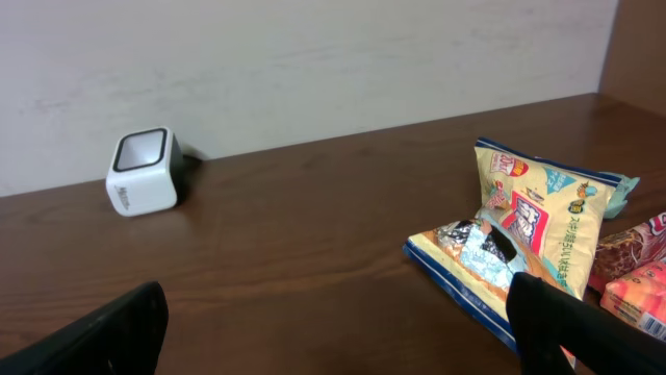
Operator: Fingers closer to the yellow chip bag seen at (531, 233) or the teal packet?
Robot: The yellow chip bag
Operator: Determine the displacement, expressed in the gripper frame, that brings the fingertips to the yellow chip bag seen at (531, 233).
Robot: 0.183 m right, 0.096 m down, 0.190 m forward
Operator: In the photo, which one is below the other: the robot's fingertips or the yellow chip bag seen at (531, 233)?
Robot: The robot's fingertips
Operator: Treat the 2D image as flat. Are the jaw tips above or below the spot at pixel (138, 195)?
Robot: Below
